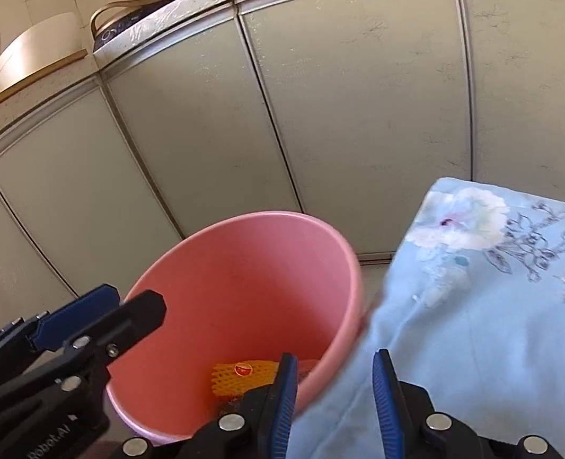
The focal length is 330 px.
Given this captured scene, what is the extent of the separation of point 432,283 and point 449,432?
0.139 m

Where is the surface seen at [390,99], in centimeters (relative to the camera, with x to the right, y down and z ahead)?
(19.4, -25.3, 56.4)

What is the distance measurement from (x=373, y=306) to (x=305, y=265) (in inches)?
4.53

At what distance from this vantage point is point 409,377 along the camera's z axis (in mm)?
155

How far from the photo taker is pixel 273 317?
368 millimetres

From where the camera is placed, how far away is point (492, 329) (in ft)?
0.517

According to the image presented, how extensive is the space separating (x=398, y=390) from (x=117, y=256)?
75.0cm

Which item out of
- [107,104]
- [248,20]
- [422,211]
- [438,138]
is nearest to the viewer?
[422,211]

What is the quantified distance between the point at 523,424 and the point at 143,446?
16.9cm

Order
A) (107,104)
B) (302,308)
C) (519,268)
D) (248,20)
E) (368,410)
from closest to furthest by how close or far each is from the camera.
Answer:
(368,410), (519,268), (302,308), (248,20), (107,104)

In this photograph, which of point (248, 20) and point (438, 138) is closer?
point (248, 20)

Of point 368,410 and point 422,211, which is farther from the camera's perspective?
point 422,211

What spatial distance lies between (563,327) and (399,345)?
4.27 inches

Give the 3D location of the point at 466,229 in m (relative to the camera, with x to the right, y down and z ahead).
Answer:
(0.135, -0.003, 0.214)

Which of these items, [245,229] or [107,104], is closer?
[245,229]

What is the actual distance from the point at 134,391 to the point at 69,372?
0.165 m

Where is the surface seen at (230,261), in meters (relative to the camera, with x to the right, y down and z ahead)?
(-0.055, 0.033, 0.340)

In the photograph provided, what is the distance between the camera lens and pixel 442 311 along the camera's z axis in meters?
0.176

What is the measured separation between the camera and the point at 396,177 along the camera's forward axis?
0.664m

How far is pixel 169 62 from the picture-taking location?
608mm

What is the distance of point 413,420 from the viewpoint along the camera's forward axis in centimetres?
7.2

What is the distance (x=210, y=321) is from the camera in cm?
34.5

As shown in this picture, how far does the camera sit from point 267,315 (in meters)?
0.368
